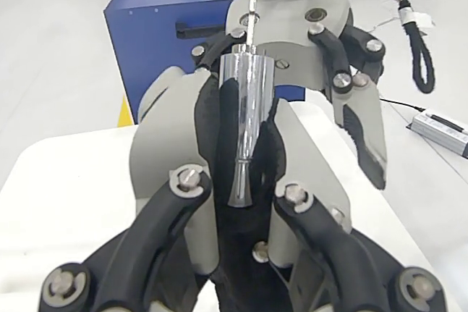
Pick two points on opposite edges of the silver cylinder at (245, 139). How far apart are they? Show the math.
Physical span ≈ 4.9 cm
Endpoints: (244, 206), (247, 50)
Apparent span = √((247 - 244)² + (206 - 50)²) = 156 px
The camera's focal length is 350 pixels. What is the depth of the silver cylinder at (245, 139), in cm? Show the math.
Distance from the camera = focal length × physical span / apparent span = 350 × 4.9 / 156 = 11.0 cm
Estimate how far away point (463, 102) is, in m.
1.811
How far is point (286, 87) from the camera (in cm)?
79.3
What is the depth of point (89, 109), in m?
1.930
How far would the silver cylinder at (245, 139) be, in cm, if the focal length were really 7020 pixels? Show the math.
Distance from the camera = focal length × physical span / apparent span = 7020 × 4.9 / 156 = 220.5 cm
